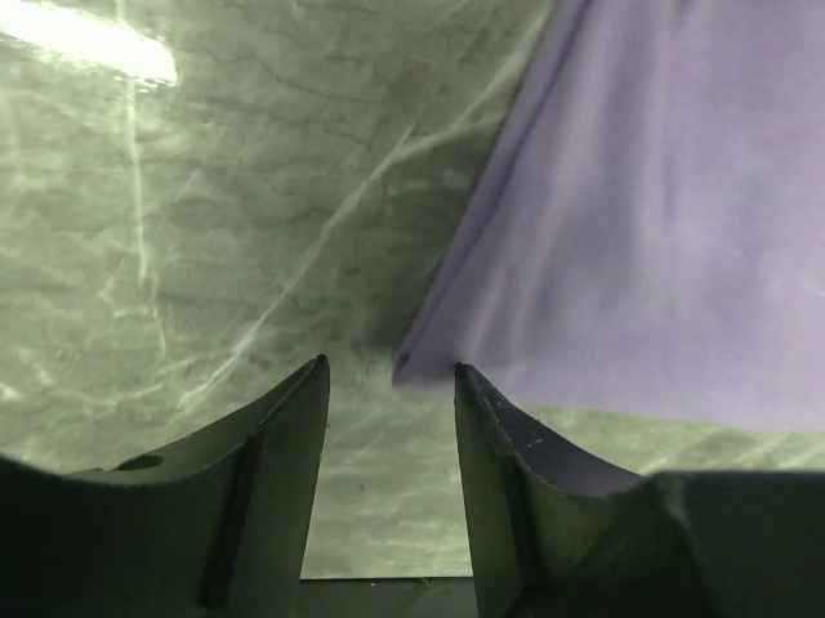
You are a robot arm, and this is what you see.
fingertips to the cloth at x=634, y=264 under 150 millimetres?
Yes

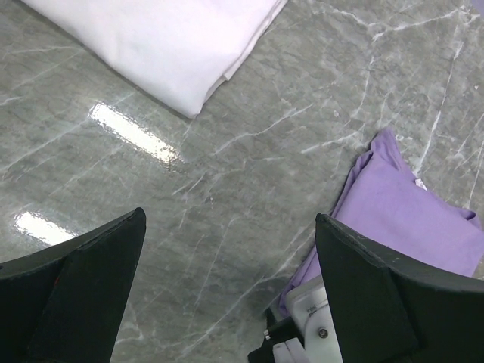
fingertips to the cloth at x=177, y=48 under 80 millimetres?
No

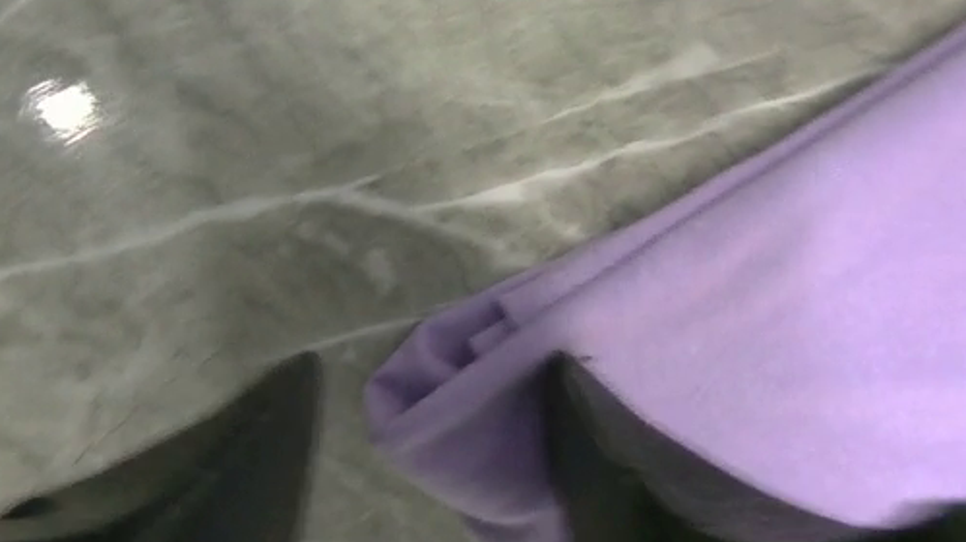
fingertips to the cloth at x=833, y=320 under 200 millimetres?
Yes

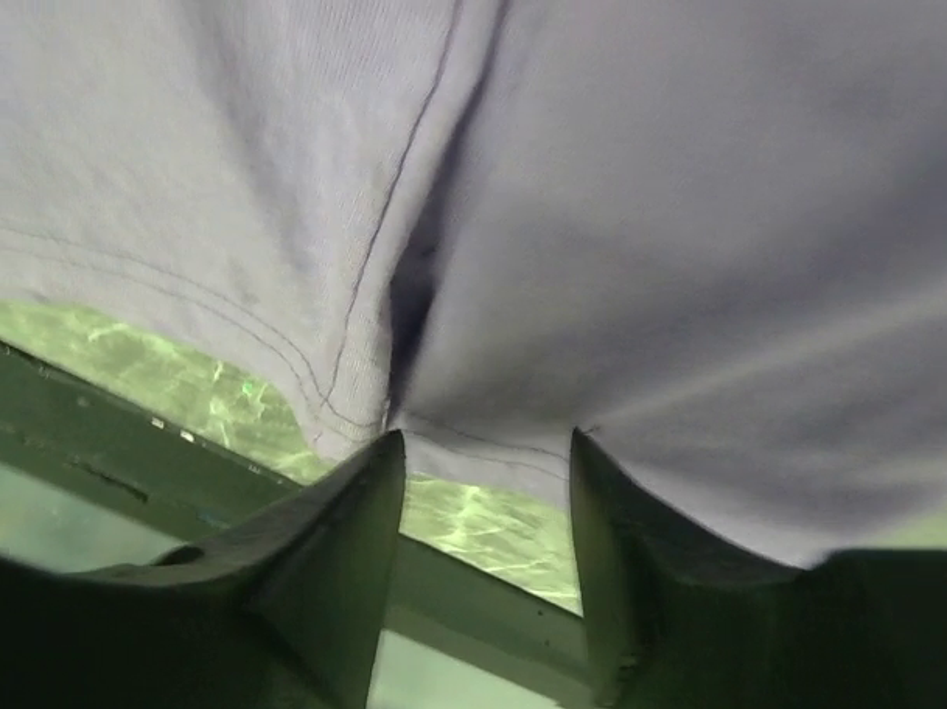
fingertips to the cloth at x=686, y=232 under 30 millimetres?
No

